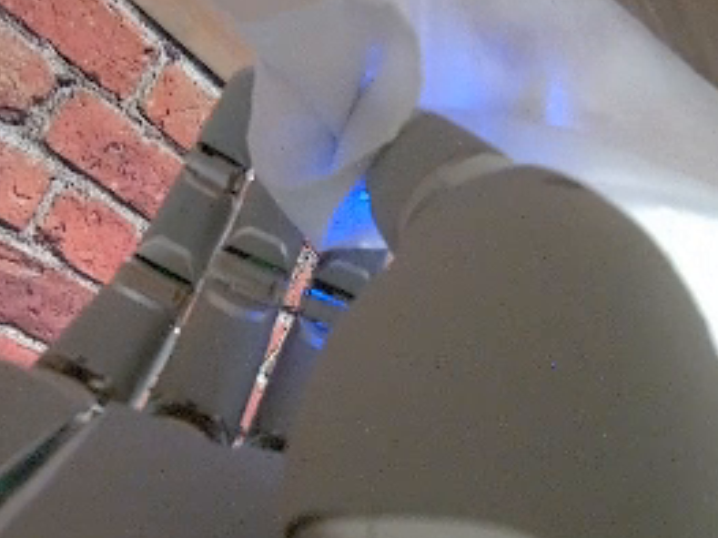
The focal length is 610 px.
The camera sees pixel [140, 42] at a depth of 529 mm.
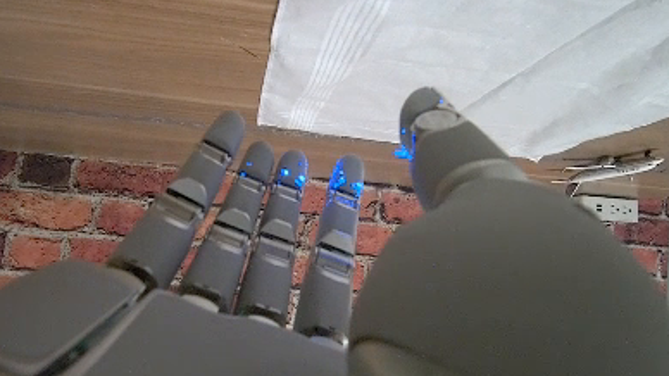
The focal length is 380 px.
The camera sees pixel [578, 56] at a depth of 326 mm.
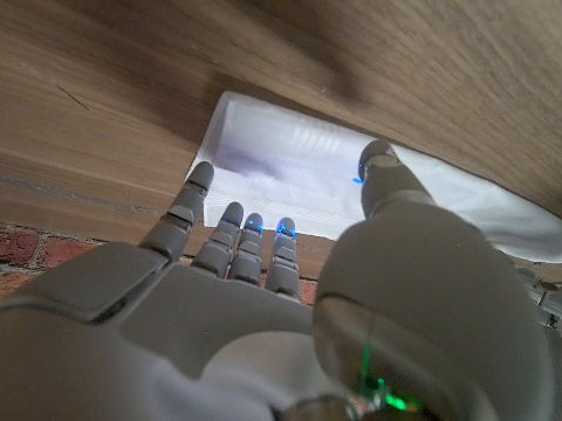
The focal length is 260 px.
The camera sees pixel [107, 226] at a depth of 416 mm.
